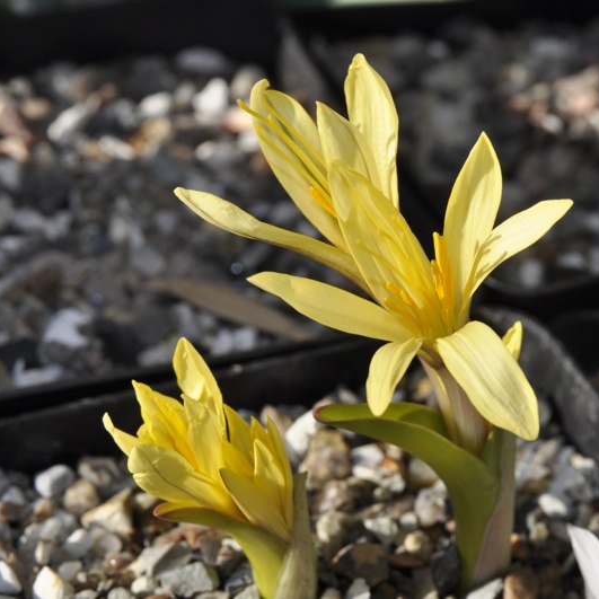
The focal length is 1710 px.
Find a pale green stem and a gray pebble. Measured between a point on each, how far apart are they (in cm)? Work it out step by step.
Pale green stem: at (500, 460), depth ≈ 22.1 cm
Gray pebble: at (161, 558), depth ≈ 24.0 cm
Difference in the image plane ≈ 4.9 cm
Depth difference = 24.0 − 22.1 = 1.9 cm
Distance = √(difference in the image plane² + depth difference²) = √(4.9² + 1.9²) = 5.3 cm
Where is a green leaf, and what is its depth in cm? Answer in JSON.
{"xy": [438, 456], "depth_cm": 21.4}
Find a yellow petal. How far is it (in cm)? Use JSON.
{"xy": [267, 232], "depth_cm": 20.3}
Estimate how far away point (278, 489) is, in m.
0.22
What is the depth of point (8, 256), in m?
0.33
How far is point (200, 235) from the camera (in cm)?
33.6
